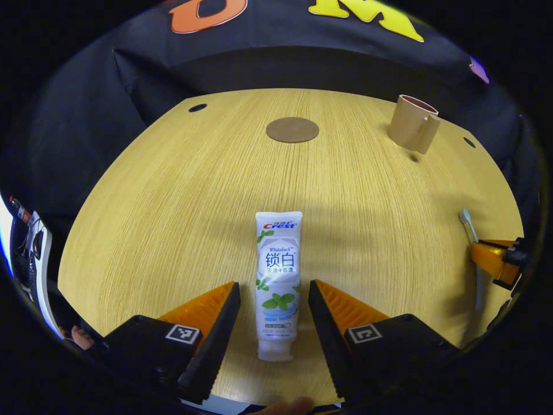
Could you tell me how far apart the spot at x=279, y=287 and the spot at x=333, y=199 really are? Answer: 14.1 cm
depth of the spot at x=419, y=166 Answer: 24.0 cm
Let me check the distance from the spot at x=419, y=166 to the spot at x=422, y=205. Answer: 9.7 cm
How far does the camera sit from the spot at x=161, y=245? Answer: 19.5 cm
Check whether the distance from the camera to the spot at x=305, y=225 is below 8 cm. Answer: No
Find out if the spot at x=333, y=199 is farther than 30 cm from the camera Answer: No
